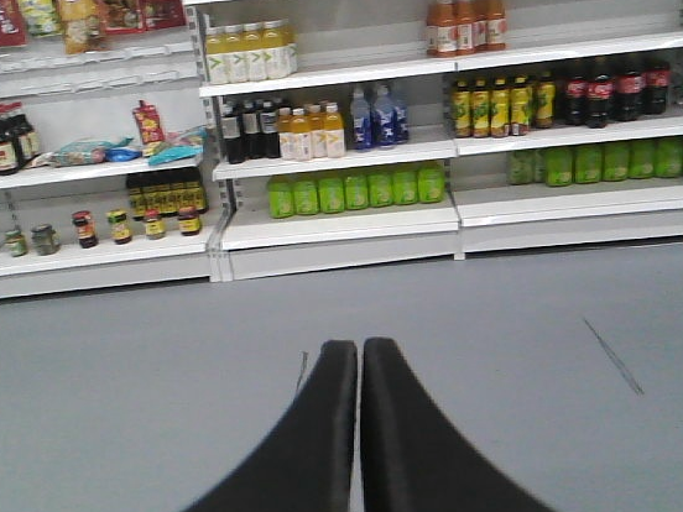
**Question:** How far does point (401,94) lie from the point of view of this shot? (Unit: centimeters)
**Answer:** 227.7

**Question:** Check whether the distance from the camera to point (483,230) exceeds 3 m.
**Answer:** No

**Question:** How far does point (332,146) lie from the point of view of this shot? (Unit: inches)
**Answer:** 84.9

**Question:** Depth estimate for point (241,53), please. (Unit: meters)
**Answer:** 2.054

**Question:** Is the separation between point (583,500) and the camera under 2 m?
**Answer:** Yes

